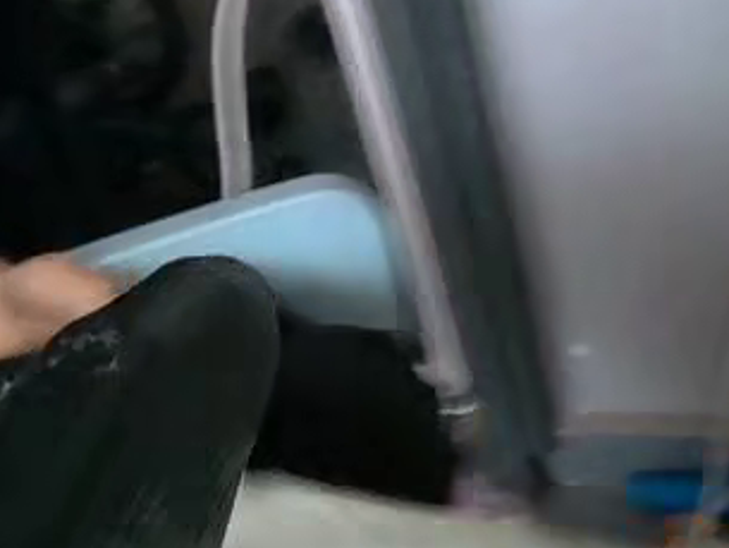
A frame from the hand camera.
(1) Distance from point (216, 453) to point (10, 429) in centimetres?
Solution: 2.4 cm.
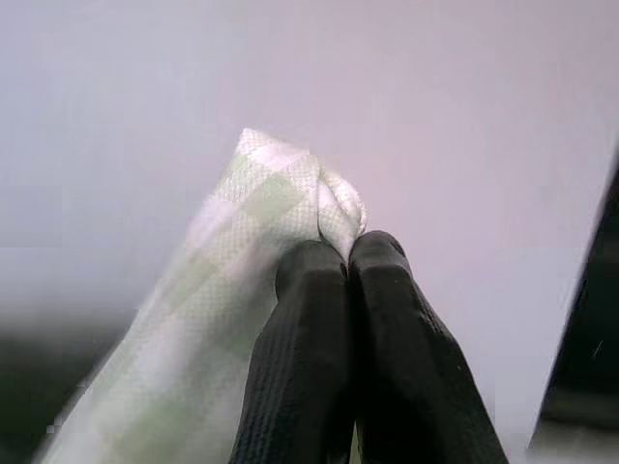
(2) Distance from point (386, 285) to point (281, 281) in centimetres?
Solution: 2.2 cm.
